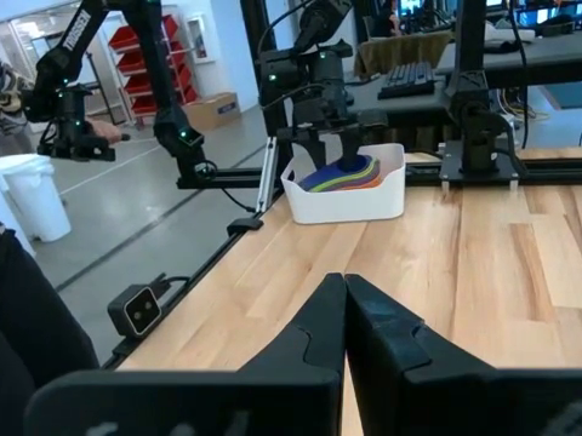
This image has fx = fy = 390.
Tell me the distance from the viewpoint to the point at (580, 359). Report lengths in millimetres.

327 millimetres

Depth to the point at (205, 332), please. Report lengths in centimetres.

45.3 centimetres

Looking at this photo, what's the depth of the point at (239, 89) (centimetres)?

543.4 centimetres

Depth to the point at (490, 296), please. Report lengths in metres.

0.417 metres

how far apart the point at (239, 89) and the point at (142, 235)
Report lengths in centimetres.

332.6 centimetres

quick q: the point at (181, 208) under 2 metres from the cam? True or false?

false

